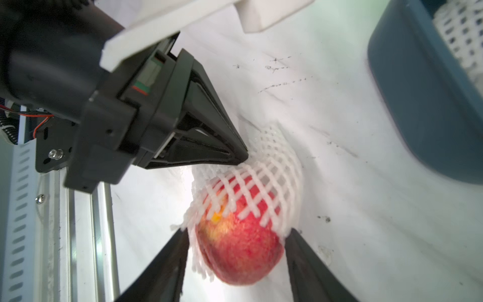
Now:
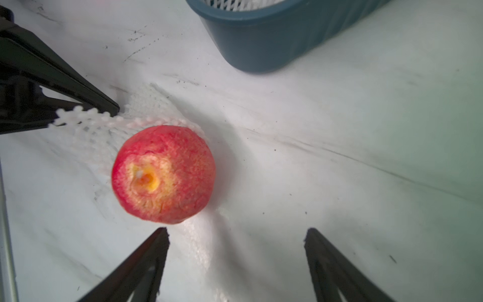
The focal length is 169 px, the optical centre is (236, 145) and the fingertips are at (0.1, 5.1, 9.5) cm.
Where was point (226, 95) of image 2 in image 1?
[395, 184]
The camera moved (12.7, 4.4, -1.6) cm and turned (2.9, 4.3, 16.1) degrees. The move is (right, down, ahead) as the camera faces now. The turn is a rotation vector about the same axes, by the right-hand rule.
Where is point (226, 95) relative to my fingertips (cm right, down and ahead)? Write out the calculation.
In image 1: (395, 184)
Lens distortion: small
With the camera's turn undone = (395, 184) rotated by (-2.9, -4.3, -16.1) degrees = (379, 149)
Shift in x = 379 - 226 = 153 px
Pixels from centre = 379 - 236 = 143 px
Depth = (focal length · move right - pixels from centre · move ahead) / shift = (169 · 12.7 - 143 · (-1.6)) / 153 = (2146.3 - (-228.8)) / 153 = 2375.1 / 153 = 15.5 cm
Right of the camera ≈ -0.9 cm
Down from the camera ≈ -4.3 cm
From the fingertips = (right, down, depth) - fingertips = (-0.9, -4.3, 15.5) - (0.1, 5.1, 9.5) = (-1.0, -9.4, 6.0) cm
Is that point where the fingertips would close? no
